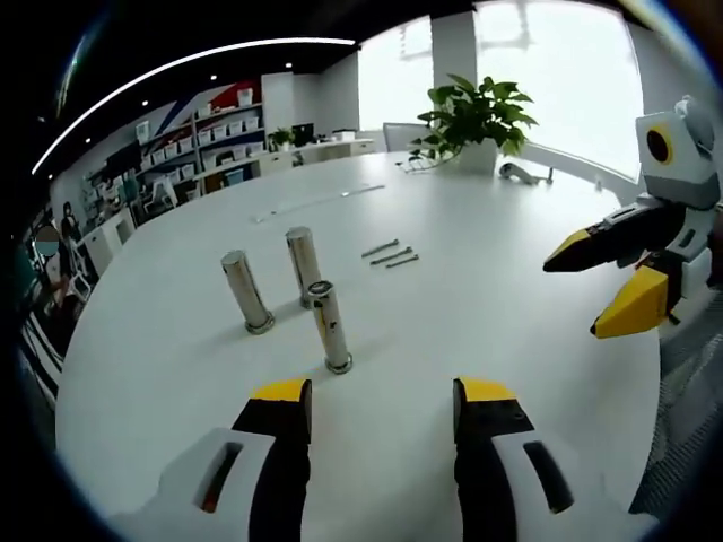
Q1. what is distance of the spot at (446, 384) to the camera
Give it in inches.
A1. Approx. 5.2 in.

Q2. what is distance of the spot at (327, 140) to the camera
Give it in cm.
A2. Approx. 327.8 cm.

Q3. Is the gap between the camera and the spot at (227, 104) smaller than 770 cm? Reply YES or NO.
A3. YES.

